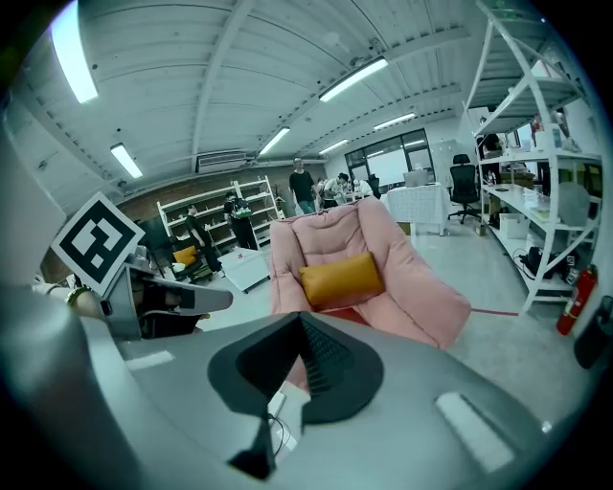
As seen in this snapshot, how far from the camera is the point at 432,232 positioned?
1.837 meters

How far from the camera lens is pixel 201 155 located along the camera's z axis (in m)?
2.772

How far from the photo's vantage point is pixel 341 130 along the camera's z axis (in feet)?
12.326

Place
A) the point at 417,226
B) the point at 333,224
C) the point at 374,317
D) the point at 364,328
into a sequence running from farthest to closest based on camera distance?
the point at 417,226 → the point at 333,224 → the point at 374,317 → the point at 364,328

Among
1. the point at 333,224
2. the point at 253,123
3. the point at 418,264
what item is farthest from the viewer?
the point at 253,123

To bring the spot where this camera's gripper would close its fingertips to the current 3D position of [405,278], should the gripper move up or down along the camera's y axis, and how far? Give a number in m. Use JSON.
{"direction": "down", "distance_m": 0.084}

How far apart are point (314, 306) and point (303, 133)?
4.633 meters

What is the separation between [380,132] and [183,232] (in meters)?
7.023

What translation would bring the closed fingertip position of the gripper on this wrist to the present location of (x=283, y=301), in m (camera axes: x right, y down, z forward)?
(-0.067, 0.168, 0.400)

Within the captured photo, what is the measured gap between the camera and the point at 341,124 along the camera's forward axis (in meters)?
3.550

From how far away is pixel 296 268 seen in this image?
0.671 metres

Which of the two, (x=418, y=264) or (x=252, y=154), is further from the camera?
(x=252, y=154)

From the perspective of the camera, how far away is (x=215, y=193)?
3359 mm

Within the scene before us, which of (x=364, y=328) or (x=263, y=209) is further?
(x=263, y=209)

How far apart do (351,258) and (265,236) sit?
4.081 metres

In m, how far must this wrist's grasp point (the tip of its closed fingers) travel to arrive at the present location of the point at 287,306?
0.422

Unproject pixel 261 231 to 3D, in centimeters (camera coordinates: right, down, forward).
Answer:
(-131.5, -33.9, 440.1)

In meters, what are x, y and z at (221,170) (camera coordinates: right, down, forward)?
(-2.457, -2.126, 3.727)

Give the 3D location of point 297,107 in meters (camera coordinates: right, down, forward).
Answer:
(-0.140, -2.806, 2.374)

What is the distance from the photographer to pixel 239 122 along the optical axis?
2299 mm

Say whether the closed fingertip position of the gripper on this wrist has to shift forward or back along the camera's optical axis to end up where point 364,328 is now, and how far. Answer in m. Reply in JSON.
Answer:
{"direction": "back", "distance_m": 0.029}

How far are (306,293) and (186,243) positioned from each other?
10.936 ft

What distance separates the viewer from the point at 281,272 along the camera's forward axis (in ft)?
2.037

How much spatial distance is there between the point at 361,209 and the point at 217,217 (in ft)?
13.078

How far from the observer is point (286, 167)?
5037 millimetres

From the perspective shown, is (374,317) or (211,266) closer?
(374,317)

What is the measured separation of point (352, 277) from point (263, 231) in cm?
416.4
